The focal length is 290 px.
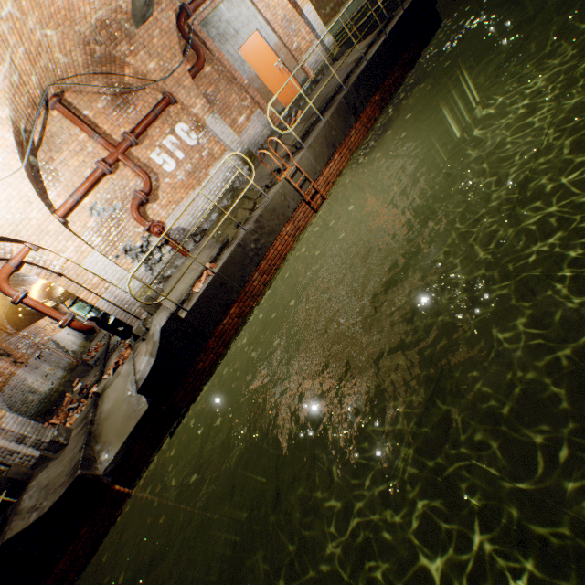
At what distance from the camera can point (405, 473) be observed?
6242 mm

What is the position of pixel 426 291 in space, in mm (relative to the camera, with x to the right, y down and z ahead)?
(3816, -39, 8336)

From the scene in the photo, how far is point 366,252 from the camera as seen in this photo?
28.7 ft

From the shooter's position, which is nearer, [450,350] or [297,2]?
[450,350]

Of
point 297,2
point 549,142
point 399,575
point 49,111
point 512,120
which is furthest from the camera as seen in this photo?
point 512,120

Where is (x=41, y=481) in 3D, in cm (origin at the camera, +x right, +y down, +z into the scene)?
(-530, 399, 618)

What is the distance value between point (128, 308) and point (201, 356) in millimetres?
2701

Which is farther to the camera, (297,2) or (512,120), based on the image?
(512,120)

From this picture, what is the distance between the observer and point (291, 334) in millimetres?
7582

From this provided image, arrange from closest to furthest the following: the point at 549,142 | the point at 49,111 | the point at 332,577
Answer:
the point at 332,577, the point at 49,111, the point at 549,142

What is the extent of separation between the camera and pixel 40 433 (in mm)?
7094

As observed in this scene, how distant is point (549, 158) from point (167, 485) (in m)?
13.1

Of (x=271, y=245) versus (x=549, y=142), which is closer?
(x=271, y=245)

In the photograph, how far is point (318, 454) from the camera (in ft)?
24.5

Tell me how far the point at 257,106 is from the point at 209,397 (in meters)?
8.59

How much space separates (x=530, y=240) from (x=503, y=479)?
562cm

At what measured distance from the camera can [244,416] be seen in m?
7.05

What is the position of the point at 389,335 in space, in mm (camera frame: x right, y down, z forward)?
(2728, 1216, 8195)

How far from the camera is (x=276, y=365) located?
24.3 ft

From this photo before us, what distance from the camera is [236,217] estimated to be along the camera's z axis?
7.74 meters

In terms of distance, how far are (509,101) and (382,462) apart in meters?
12.8

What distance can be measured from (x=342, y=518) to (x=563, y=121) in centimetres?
1259

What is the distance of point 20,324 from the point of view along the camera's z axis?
1418cm
